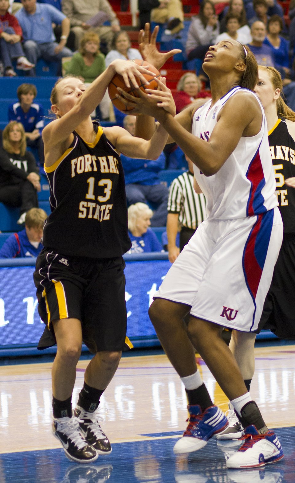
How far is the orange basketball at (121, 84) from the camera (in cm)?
621.9
